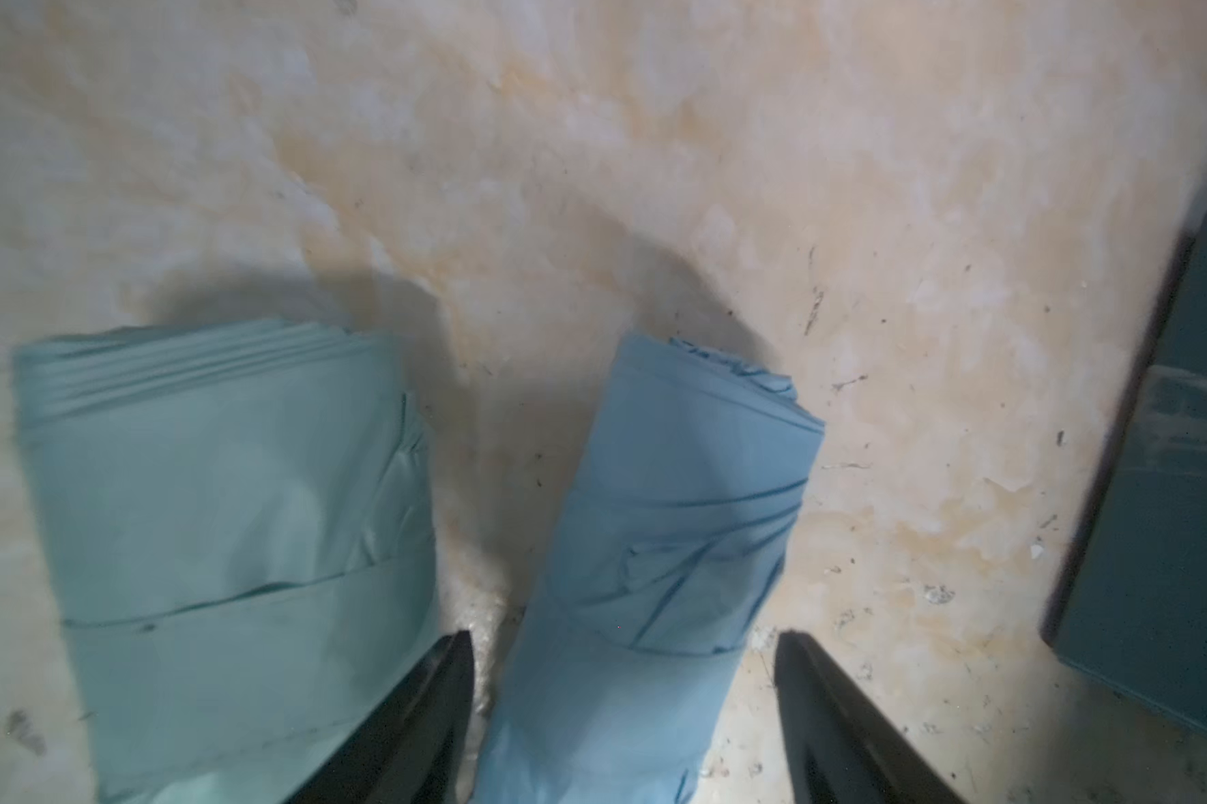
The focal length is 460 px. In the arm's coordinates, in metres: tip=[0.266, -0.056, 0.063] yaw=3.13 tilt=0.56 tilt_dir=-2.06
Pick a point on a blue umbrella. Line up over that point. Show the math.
Blue umbrella: at (673, 510)
Going straight down, the gripper lands at: (627, 643)
Gap right in the picture ≈ 0.010 m
Gap up in the picture ≈ 0.026 m
Picture right, in the arm's axes = (cos(yaw), sin(yaw)) = (cos(3.13), sin(3.13)) = (-1.000, 0.012)
Picture up, in the arm's axes = (-sin(yaw), cos(yaw)) = (-0.012, -1.000)
Move = gap right · picture right + gap up · picture up = 0.010 · (-1.000, 0.012) + 0.026 · (-0.012, -1.000) = (-0.010, -0.026) m
New position = tip + move = (0.266, -0.056) + (-0.010, -0.026) = (0.256, -0.082) m
Length of the move = √((-0.010)² + (-0.026)²) = 0.028 m
Lined up already (within 0.02 m)? 0.028 ≥ 0.02, so no
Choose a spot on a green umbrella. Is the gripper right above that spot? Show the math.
Green umbrella: at (227, 517)
Going straight down, the gripper lands at: (627, 643)
Gap right in the picture ≈ -0.082 m
Gap up in the picture ≈ 0.027 m
Picture right, in the arm's axes = (cos(yaw), sin(yaw)) = (cos(3.13), sin(3.13)) = (-1.000, 0.012)
Picture up, in the arm's axes = (-sin(yaw), cos(yaw)) = (-0.012, -1.000)
Move = gap right · picture right + gap up · picture up = -0.082 · (-1.000, 0.012) + 0.027 · (-0.012, -1.000) = (0.082, -0.028) m
New position = tip + move = (0.266, -0.056) + (0.082, -0.028) = (0.348, -0.084) m
Length of the move = √(0.082² + (-0.028)²) = 0.087 m
Lined up (within 0.02 m)? 0.087 ≥ 0.02, so no
